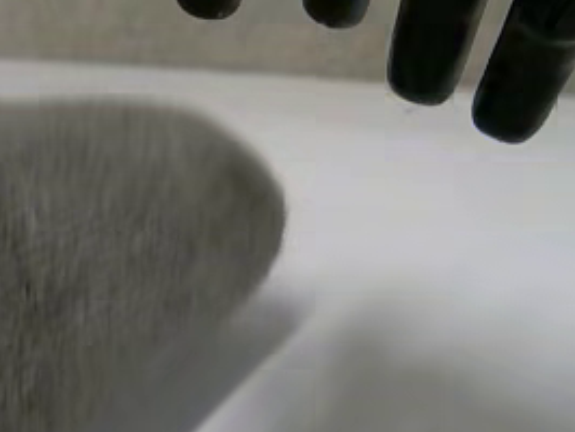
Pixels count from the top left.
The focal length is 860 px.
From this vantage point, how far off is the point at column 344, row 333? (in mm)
304
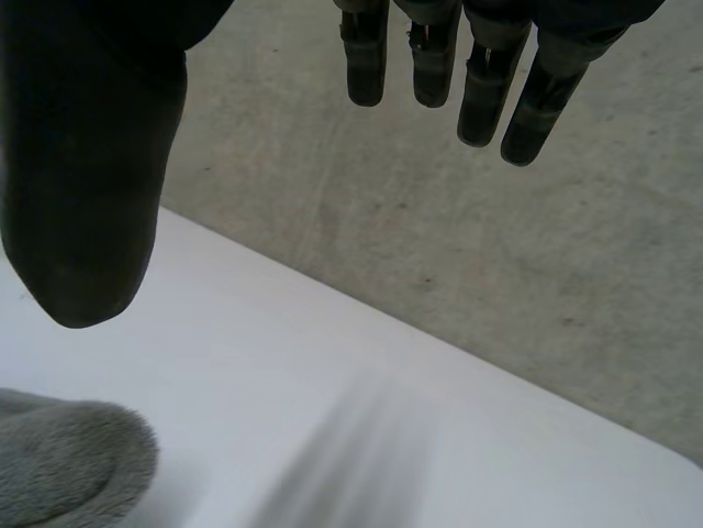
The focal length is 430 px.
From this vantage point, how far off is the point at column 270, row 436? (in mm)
402
